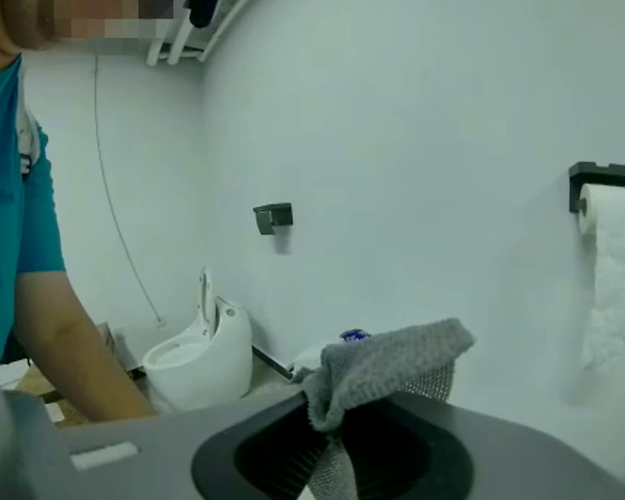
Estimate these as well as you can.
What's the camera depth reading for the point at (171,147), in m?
1.61 meters.
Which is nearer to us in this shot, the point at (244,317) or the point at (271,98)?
The point at (271,98).
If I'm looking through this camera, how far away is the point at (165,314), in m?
1.60 meters.
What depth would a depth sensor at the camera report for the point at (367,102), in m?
0.64 meters.
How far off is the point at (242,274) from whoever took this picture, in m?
1.49 meters.
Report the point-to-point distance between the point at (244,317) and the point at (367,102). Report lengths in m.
1.21 meters.
